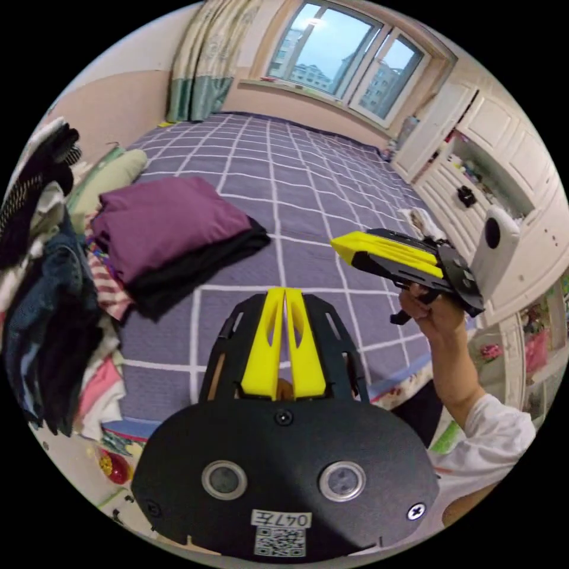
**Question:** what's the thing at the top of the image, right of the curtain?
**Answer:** a window

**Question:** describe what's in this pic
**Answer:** A fisheye view of a bedroom with clothes piled on a checked bedspread, a black and yellow gripper in front, and a person's hand holding a similar gripper on the right.

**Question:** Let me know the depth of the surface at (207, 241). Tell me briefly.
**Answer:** It's about 33.0 cm away.

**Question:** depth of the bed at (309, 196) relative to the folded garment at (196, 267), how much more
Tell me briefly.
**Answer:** By about 28.2 cm.

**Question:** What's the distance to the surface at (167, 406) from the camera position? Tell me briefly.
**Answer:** Maybe 21.4 cm.

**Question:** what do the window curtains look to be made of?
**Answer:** They look like they're made of fabric.

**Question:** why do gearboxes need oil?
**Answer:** Oil cuts friction and wear between the gear teeth and helps carry heat away.

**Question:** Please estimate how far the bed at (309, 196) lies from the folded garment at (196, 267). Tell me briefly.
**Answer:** About 51.7 cm apart.

